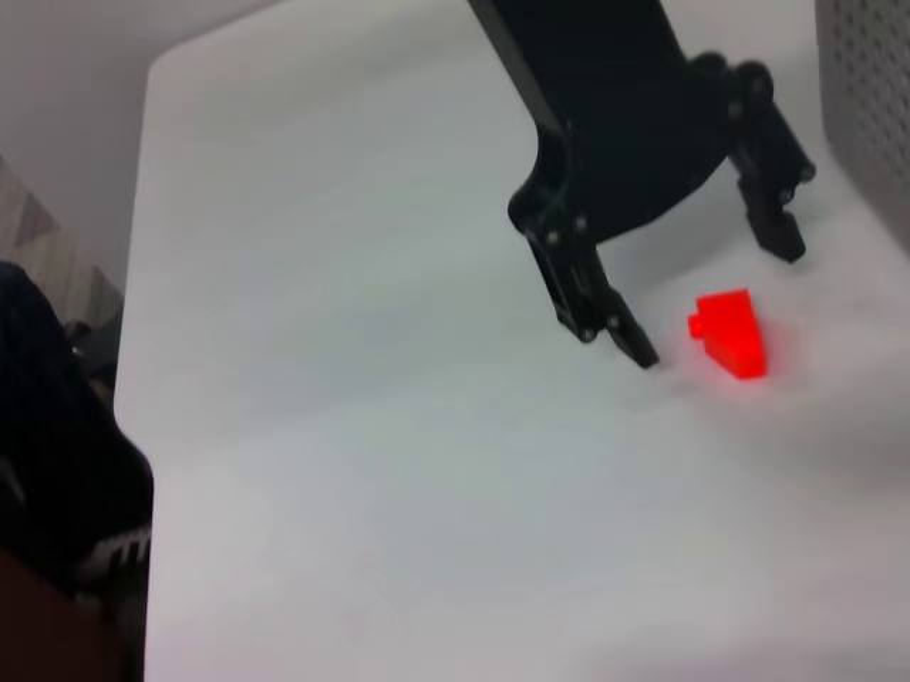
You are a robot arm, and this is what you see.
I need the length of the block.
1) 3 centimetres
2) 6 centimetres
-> 1
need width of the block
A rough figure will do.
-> 2 centimetres.
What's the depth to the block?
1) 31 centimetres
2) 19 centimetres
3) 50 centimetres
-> 1
